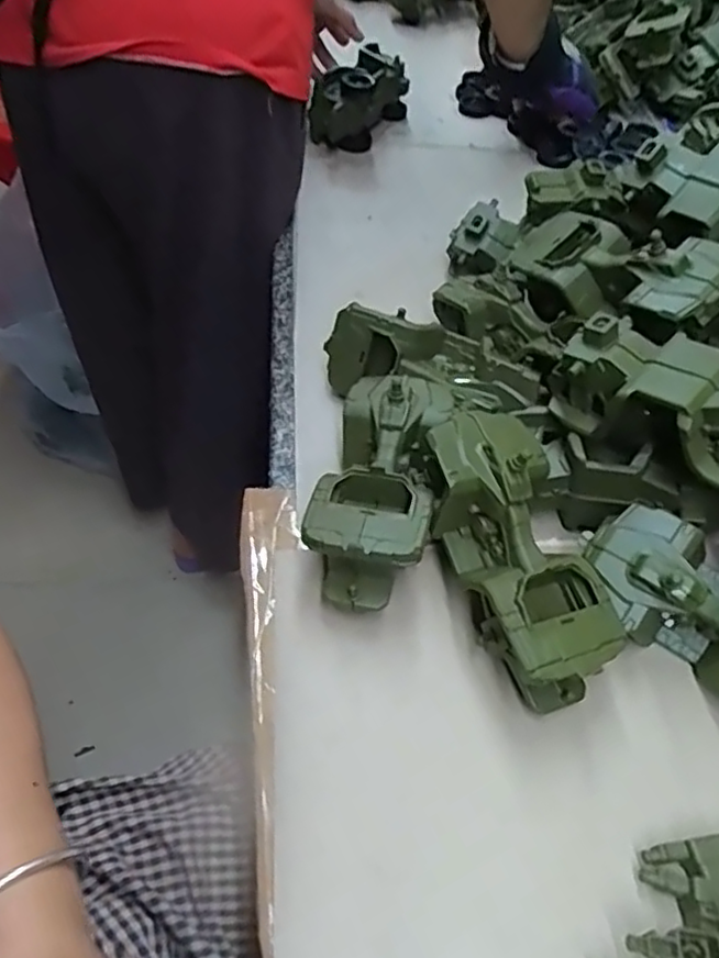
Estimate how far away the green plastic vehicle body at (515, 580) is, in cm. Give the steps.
Edges: (453, 416), (581, 700)
True span ≈ 19.5 cm
Apparent span = √((581 - 453)² + (700 - 416)²) = 312 px
Focal length ≈ 690 px
Depth = focal length × true span / apparent span = 690 × 19.5 / 312 = 43.1 cm
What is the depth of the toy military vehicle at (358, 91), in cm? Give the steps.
Edges: (367, 43), (366, 151)
True span ≈ 14.6 cm
Apparent span = √((367 - 366)² + (151 - 43)²) = 108 px
Depth = focal length × true span / apparent span = 690 × 14.6 / 108 = 93.3 cm
